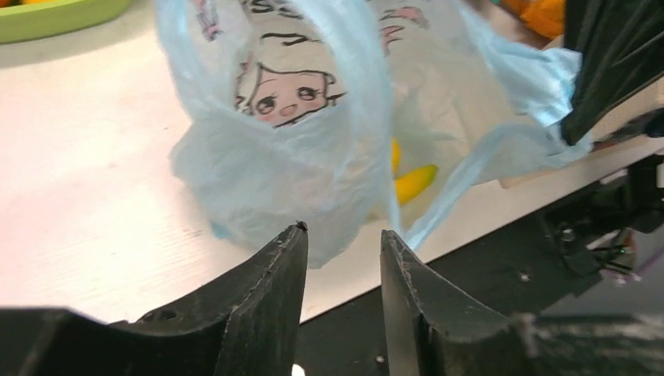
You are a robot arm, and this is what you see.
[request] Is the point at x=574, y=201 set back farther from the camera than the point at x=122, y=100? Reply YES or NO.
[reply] YES
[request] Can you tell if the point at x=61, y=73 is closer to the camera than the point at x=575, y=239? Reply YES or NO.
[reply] YES
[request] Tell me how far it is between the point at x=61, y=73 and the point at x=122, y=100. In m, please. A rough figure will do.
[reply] 0.07 m
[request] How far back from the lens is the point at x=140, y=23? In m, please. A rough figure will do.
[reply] 0.54 m
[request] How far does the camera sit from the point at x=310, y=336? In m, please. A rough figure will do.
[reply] 0.49 m
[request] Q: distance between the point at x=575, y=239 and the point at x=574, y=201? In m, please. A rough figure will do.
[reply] 0.06 m
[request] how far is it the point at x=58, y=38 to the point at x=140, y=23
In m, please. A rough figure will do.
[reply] 0.09 m
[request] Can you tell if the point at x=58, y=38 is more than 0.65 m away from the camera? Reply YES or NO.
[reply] NO
